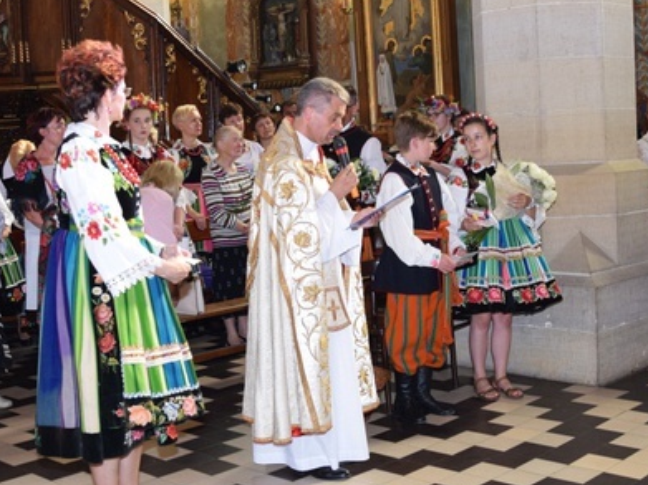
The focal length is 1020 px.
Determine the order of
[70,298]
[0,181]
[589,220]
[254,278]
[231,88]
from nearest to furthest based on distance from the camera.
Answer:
[70,298]
[254,278]
[589,220]
[0,181]
[231,88]

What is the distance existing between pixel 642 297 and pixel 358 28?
934 centimetres

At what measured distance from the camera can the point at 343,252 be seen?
4754 mm

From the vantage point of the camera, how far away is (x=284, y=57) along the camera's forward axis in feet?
53.1

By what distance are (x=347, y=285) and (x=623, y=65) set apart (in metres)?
2.66

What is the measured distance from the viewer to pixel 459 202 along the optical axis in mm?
5574

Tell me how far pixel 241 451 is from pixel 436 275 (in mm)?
1357

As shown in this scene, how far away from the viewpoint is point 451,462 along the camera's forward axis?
4.85 meters

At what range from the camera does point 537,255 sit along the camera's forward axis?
19.0 feet

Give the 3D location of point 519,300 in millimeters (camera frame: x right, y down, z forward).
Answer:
(1086, 322, 5679)

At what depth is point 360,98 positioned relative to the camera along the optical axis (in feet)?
49.3

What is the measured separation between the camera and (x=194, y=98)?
29.8 ft

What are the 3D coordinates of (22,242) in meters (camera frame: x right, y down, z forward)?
(-2.38, 0.00, 8.06)

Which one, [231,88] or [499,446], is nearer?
[499,446]

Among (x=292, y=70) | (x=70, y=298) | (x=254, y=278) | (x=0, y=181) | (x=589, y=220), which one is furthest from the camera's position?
(x=292, y=70)

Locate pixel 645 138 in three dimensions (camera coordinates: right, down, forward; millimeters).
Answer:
(2230, -724, 7089)

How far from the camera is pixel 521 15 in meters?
6.22

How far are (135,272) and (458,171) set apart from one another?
8.32ft

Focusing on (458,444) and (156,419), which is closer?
(156,419)

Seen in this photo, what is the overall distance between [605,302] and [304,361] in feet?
7.61

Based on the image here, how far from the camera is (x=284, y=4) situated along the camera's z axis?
16144 mm

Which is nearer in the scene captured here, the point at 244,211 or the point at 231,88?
the point at 244,211

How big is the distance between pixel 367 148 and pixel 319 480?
3.23m
